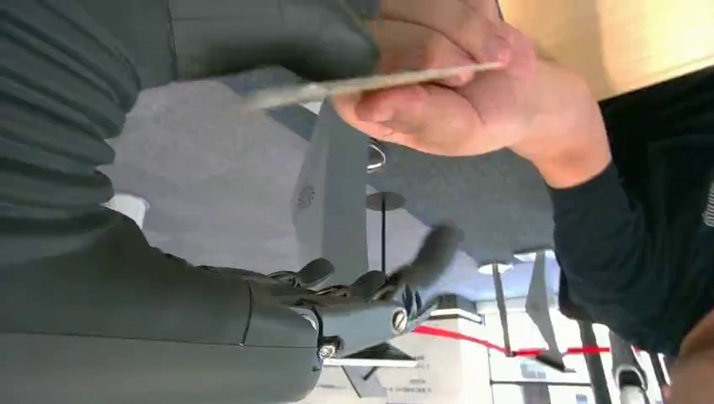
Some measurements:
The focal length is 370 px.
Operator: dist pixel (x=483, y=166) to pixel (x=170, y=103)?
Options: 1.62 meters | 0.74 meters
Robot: 1.62 meters
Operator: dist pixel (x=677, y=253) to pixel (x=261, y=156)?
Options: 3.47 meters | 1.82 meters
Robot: 1.82 meters
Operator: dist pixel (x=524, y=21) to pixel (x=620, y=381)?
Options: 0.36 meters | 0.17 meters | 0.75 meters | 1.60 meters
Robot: 1.60 meters
